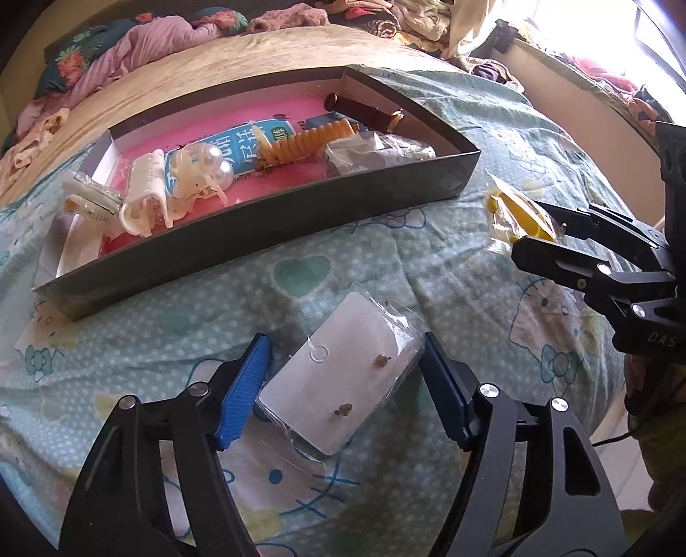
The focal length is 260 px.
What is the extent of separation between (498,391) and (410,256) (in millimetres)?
91

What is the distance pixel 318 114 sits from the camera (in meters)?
0.230

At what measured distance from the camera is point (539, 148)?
26.5cm

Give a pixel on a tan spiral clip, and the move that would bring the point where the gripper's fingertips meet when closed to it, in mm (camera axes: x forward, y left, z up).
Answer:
[309, 139], offset (25, 21, 122)

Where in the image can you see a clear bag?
(343, 381)

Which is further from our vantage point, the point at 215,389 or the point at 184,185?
the point at 184,185

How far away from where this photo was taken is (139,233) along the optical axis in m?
0.111

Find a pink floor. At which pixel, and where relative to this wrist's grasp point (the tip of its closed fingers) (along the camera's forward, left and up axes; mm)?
(250, 187), offset (32, 61, 92)

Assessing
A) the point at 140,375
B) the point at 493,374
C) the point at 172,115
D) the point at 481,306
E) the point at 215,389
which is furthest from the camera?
the point at 172,115

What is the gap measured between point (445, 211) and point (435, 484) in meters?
0.161

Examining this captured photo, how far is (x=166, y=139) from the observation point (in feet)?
0.674

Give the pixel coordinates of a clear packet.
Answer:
(373, 154)

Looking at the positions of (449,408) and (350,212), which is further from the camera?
(350,212)

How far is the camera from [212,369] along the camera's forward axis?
104 millimetres

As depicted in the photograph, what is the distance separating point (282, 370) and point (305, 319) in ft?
0.090

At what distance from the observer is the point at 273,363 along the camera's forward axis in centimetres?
10.9

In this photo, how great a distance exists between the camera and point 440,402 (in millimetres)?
83

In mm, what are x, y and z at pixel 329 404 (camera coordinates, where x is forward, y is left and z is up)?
(95, 5, -52)

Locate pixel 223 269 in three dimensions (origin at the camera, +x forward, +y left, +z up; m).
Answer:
(0.127, 0.062, 0.002)

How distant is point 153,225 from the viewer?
133mm

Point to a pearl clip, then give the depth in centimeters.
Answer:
(210, 169), 13.0 centimeters

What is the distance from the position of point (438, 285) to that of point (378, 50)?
0.731 meters
